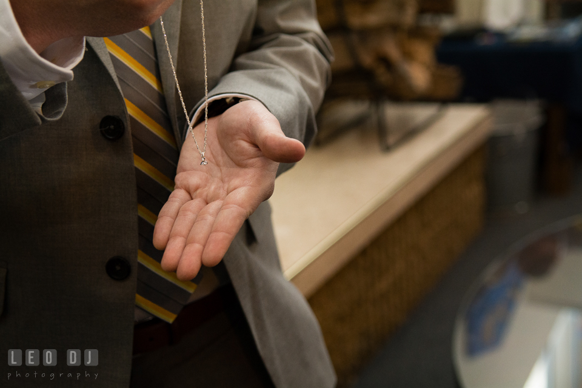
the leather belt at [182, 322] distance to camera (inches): 37.5
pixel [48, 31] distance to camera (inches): 28.1
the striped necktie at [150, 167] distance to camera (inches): 35.4
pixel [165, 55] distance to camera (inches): 34.8
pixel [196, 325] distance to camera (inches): 38.4
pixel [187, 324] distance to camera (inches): 37.8
